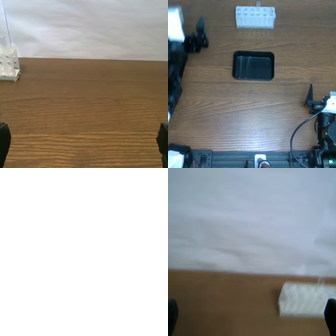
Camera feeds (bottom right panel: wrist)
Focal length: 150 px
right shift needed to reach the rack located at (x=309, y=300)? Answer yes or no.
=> yes
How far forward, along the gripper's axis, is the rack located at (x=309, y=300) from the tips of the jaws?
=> About 10 in along the axis.
